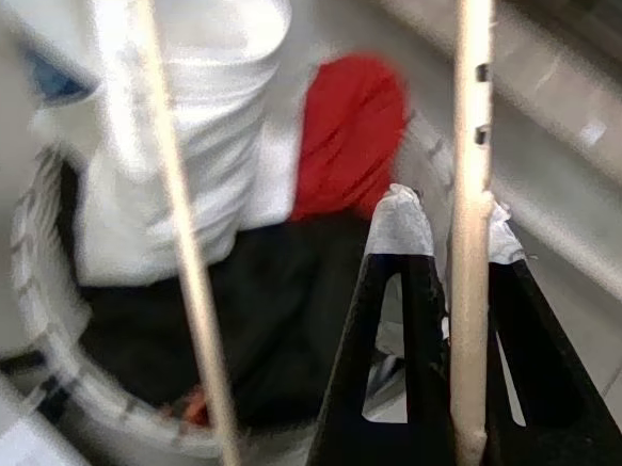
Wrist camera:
Query: Using depth, how far is the laundry basket @ (57, 311) from the red cloth @ (355, 98)? (Unit: centimeters)
Result: 29.5
